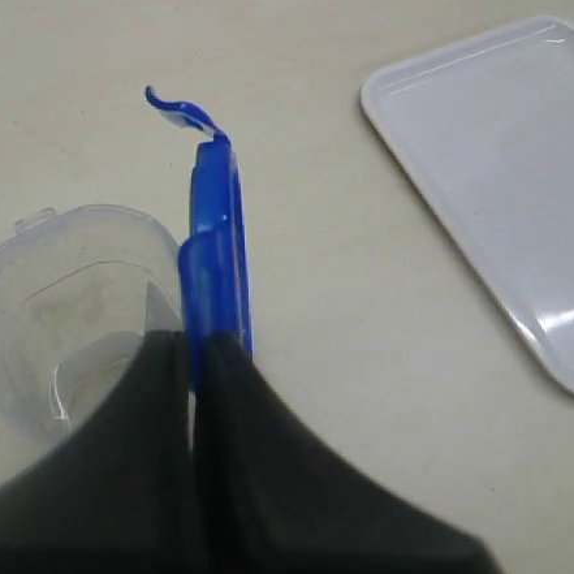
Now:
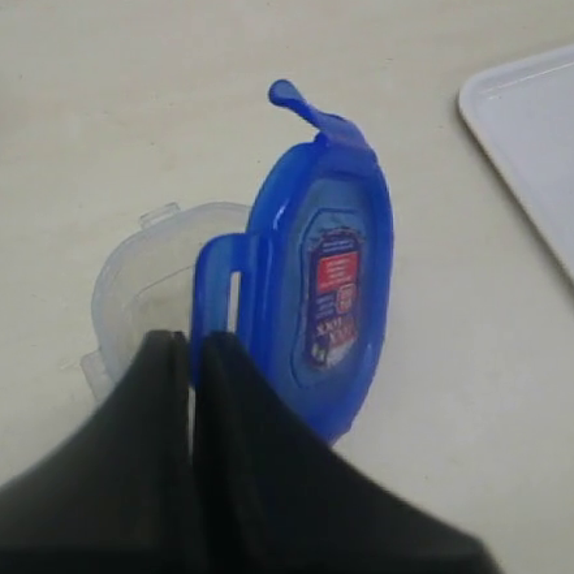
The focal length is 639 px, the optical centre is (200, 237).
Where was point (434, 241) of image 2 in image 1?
[340, 233]
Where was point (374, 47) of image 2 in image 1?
[279, 48]
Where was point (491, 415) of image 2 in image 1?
[397, 398]
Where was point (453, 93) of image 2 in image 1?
[356, 90]
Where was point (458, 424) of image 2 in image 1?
[366, 409]
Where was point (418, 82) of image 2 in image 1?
[322, 81]
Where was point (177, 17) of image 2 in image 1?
[85, 25]
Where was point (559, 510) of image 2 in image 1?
[463, 486]
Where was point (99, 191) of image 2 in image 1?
[9, 202]
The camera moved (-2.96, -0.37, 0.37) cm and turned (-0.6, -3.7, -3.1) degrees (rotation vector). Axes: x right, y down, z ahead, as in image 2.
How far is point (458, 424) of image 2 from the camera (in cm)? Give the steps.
Match in image 1: (366, 409)
Lens distortion: small
Corrected for the turn = (366, 409) rotated by (0.6, 3.7, 3.1) degrees = (401, 415)
Parallax in x = 401 - 458 = -57 px
Pixels from centre = 401 - 200 = 201 px
Depth = (focal length * move right - pixels from centre * move ahead) / parallax = (639 * (-2.96) - 201 * 0.37) / (-57) = (-1891.44 - 74.37) / (-57) = -1965.81 / (-57) = 34.5 cm
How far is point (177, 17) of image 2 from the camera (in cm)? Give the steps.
Match in image 1: (85, 25)
Lens distortion: small
Corrected for the turn = (85, 25) rotated by (0.6, 3.7, 3.1) degrees = (139, 15)
Parallax in x = 139 - 177 = -38 px
Pixels from centre = 139 - 200 = -61 px
Depth = (focal length * move right - pixels from centre * move ahead) / parallax = (639 * (-2.96) - (-61) * 0.37) / (-38) = (-1891.44 - (-22.57)) / (-38) = -1868.87 / (-38) = 49.2 cm
